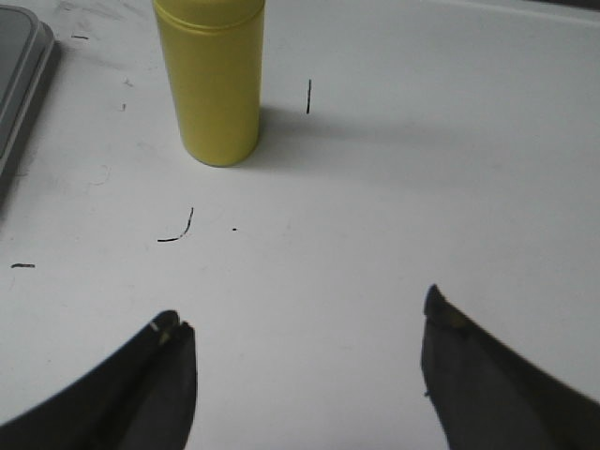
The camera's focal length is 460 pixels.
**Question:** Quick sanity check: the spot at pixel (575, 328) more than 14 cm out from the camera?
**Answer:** Yes.

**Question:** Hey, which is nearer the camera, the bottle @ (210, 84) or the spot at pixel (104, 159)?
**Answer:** That's the bottle @ (210, 84).

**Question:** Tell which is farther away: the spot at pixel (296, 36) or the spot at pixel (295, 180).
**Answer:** I think the spot at pixel (296, 36).

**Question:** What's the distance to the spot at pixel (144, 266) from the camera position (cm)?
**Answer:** Depth: 33.4 cm.

